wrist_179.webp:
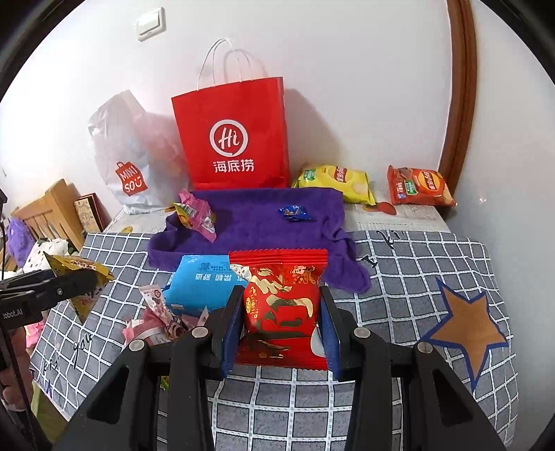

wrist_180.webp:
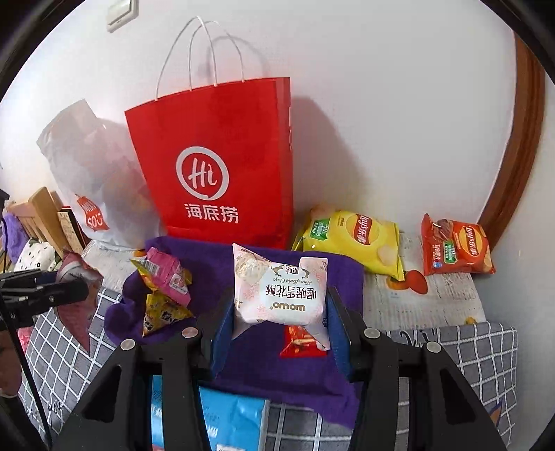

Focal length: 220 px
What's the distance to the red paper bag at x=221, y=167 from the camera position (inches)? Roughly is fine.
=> 10
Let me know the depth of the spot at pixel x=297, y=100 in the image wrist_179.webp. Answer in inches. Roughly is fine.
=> 18
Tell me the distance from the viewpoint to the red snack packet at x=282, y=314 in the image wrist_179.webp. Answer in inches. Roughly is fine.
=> 4
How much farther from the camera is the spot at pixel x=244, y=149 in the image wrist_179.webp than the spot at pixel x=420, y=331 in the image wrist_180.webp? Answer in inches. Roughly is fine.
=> 8
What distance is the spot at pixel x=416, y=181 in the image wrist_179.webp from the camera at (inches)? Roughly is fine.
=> 18
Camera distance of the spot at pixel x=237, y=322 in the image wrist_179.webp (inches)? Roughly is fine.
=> 3
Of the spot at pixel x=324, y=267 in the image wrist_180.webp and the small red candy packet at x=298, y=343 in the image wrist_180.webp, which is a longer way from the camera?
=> small red candy packet at x=298, y=343 in the image wrist_180.webp
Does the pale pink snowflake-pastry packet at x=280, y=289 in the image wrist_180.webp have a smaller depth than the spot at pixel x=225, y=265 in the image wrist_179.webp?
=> Yes.
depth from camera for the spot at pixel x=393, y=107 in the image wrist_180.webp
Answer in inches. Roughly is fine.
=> 11
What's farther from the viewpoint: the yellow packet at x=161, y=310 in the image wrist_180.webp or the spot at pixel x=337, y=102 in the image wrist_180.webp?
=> spot at pixel x=337, y=102 in the image wrist_180.webp
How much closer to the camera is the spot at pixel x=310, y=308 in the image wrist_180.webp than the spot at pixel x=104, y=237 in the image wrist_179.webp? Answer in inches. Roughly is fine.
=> 12
